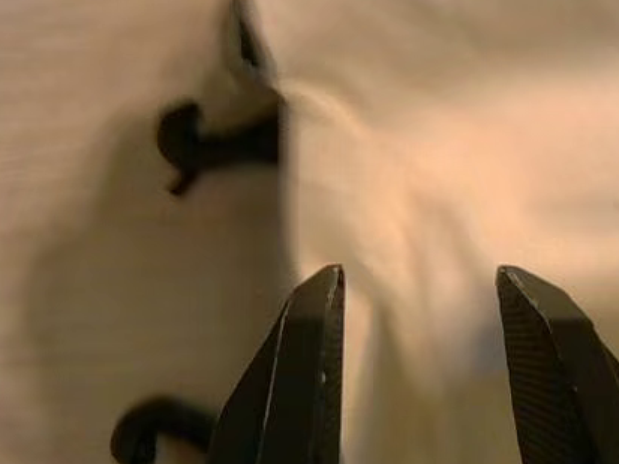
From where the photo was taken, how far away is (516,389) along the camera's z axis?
9.4 centimetres

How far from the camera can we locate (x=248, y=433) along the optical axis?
2.96 inches

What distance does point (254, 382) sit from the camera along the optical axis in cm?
8.3

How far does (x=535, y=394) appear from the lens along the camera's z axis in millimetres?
85

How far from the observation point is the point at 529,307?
90mm

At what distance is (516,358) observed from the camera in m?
0.094

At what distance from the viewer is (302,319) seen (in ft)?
0.286
